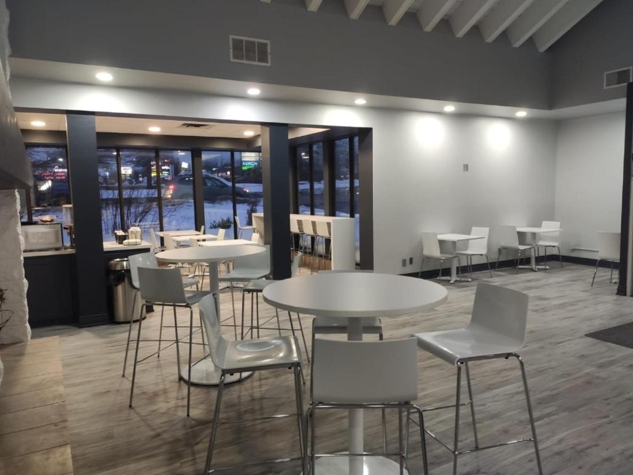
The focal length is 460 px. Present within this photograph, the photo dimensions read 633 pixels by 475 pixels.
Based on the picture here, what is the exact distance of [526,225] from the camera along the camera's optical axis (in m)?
8.37

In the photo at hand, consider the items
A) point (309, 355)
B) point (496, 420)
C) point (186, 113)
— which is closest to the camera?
point (496, 420)

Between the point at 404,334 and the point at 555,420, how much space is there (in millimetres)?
1848

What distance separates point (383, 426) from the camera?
2346 mm

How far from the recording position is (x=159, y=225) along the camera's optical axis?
10.5m

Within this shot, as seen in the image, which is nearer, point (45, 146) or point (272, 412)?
point (272, 412)

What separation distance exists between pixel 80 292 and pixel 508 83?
21.3 feet

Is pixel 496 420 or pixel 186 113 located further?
pixel 186 113

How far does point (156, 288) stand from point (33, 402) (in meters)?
0.97

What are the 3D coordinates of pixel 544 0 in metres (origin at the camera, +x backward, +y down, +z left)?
(-6.29, -3.23, -3.11)

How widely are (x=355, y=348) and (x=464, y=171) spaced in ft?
21.5

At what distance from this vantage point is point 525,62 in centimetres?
715

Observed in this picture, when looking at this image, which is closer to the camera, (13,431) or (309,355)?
(13,431)

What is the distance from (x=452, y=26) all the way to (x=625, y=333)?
14.5 feet

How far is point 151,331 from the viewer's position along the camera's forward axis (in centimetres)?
477

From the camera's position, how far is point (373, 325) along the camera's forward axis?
2596 millimetres

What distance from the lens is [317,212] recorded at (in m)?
10.4

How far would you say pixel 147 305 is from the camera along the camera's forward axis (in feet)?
17.5

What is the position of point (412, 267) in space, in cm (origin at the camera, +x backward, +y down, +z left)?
(-721, 48, -150)

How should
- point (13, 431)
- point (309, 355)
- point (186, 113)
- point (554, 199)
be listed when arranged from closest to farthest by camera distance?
point (13, 431) → point (309, 355) → point (186, 113) → point (554, 199)

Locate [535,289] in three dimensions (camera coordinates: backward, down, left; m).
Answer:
(-6.46, 0.72, -3.07)

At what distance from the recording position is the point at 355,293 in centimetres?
215

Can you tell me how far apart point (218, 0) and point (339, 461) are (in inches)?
179
